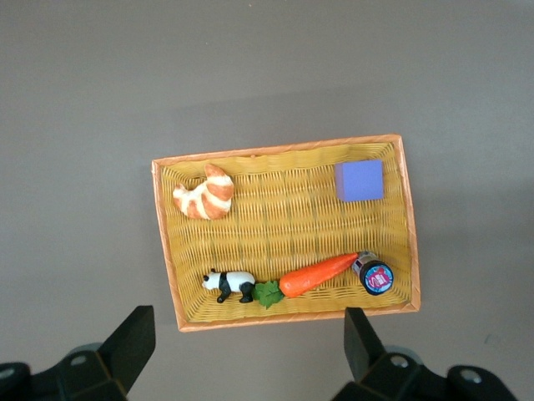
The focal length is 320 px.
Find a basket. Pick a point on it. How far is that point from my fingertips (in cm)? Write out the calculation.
Where the fingertips would meet: pixel (249, 326), depth ≈ 16.4 cm
Basket: pixel (286, 223), depth ≈ 56.7 cm
Ahead = object depth - fingertip depth = 56.7 - 16.4 = 40.3 cm
Right of the fingertips ≈ 4.0 cm
Down from the fingertips ≈ -2.8 cm
Straight-line distance = √(ahead² + right² + down²) = √(40.3² + 4.0² + (-2.8)²) = 40.6 cm
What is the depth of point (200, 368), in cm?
59.4
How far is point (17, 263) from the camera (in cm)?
58.9
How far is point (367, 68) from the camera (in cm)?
55.1
